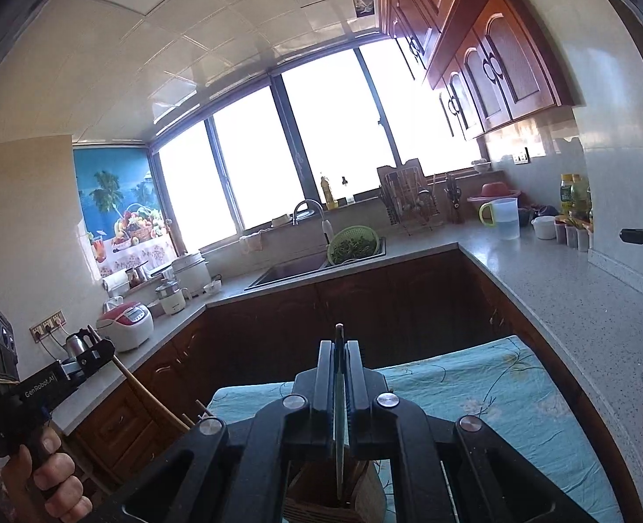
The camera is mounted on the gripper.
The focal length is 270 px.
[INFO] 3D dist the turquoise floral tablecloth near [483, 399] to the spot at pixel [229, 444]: 45 cm.
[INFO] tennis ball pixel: Not in view.
